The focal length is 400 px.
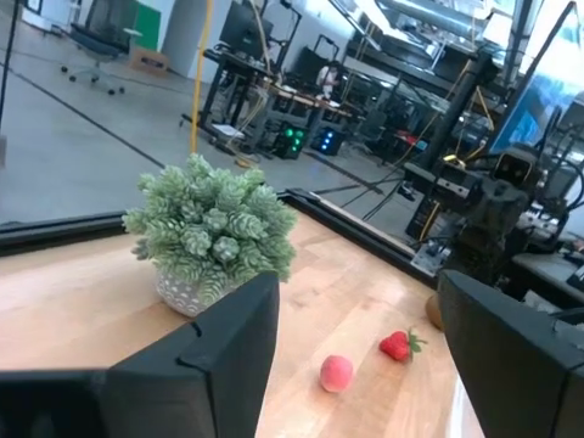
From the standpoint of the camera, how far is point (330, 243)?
2.310 feet

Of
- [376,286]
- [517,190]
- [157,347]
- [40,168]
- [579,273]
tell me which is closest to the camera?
[157,347]

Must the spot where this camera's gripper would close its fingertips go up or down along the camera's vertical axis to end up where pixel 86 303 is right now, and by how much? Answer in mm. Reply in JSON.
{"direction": "down", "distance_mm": 51}

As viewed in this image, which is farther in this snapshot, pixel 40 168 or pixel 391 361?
pixel 40 168

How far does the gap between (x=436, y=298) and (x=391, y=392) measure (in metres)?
0.23

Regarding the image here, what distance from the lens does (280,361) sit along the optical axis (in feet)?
1.21

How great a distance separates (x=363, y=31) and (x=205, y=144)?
222.4 cm

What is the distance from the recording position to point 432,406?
38.9cm

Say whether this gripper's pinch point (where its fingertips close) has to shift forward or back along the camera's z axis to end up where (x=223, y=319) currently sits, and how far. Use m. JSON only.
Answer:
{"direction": "back", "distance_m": 0.032}

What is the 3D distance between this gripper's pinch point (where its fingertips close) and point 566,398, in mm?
58

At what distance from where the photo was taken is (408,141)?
448.9 centimetres

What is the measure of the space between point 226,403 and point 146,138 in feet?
11.50

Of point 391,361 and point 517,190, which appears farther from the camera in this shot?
point 517,190

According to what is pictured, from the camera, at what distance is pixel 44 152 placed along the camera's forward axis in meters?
2.40

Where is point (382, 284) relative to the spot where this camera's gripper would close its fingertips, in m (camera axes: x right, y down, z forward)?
(0.128, 0.086, 0.523)

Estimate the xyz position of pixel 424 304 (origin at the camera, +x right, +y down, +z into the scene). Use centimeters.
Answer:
(21.3, 13.8, 61.8)

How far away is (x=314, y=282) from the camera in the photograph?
0.55 meters

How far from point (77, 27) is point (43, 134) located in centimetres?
187.0

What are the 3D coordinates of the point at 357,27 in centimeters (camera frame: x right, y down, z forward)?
(73.6, -215.5, 438.4)

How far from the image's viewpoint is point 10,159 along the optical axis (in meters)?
2.17

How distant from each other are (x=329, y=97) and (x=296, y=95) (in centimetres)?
52.7

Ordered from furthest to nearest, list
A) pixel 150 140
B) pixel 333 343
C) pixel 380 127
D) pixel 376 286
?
pixel 380 127 → pixel 150 140 → pixel 376 286 → pixel 333 343

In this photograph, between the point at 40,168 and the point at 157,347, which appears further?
the point at 40,168

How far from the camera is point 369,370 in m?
0.41

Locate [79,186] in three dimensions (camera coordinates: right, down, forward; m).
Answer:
(-1.123, -0.171, 2.193)

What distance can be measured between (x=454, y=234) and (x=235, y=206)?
510 millimetres

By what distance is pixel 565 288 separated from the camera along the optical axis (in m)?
0.90
